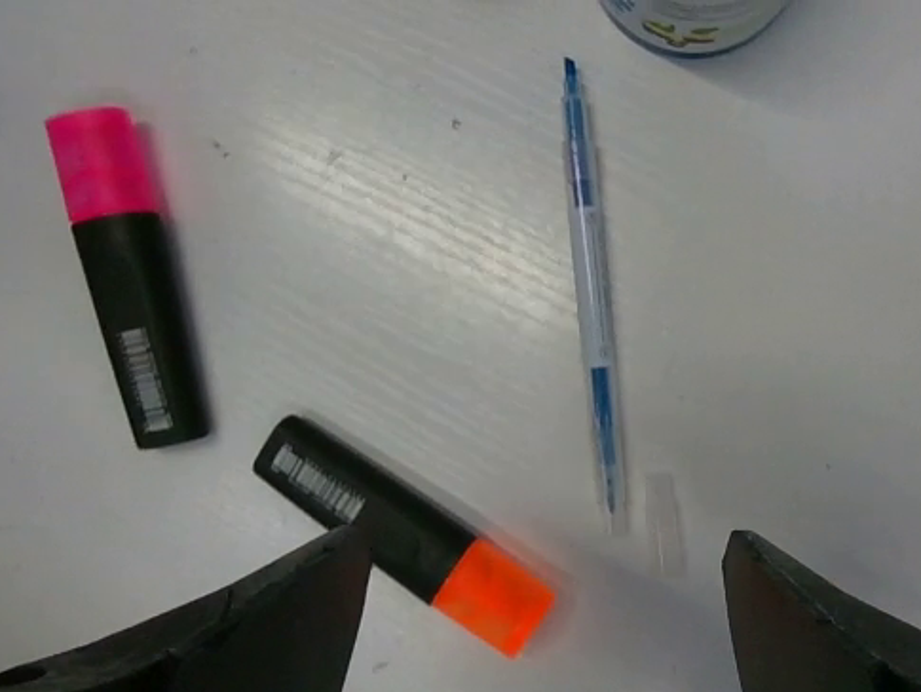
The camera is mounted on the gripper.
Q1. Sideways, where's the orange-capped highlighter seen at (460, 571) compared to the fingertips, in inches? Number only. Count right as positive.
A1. -1.1

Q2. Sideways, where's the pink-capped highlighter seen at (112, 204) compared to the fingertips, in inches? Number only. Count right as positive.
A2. -5.3

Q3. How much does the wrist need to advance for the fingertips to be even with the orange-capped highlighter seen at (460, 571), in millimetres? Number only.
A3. 39

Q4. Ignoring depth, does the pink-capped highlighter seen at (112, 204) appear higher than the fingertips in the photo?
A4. yes

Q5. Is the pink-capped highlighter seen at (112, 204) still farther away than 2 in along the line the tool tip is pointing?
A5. yes

